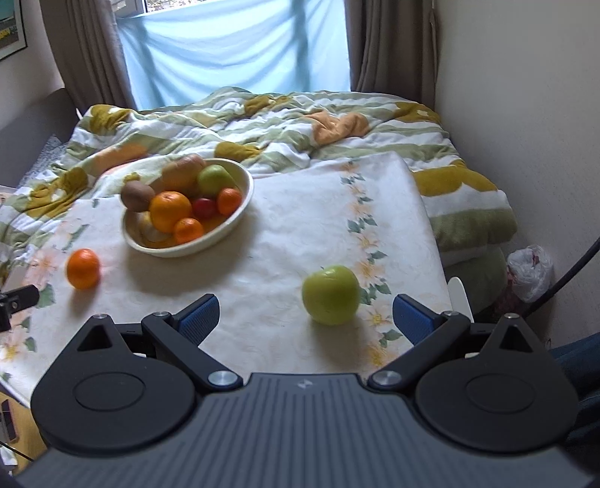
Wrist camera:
Question: From this vantage point, how far off is the loose green apple at pixel (330, 295)? (Unit: meters)
Answer: 0.223

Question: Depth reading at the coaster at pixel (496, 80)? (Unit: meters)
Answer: not in this picture

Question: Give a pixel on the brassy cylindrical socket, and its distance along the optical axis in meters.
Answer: brassy cylindrical socket not found

Question: Determine the distance from the white plastic bag at pixel (531, 272) to the surface at (535, 218). (Unit: meters)
Answer: 0.159

Question: Check which of the surface at (449, 51) and the wall at pixel (525, 112) is farther from the camera.
Answer: surface at (449, 51)

